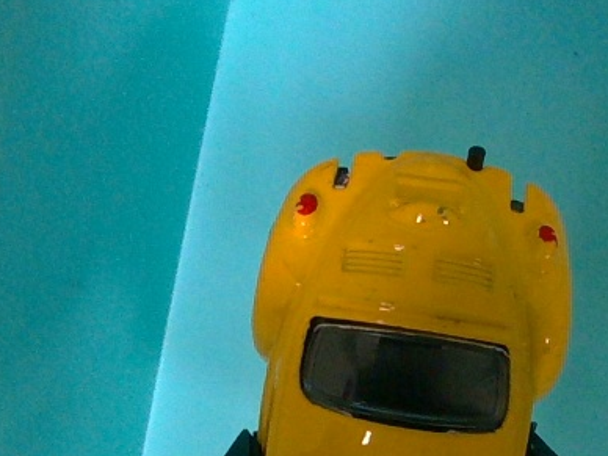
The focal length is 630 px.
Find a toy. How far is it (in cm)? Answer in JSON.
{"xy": [411, 254], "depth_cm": 8.0}
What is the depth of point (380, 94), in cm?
20.2
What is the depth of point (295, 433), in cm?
7.9
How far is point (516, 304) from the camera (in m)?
0.08
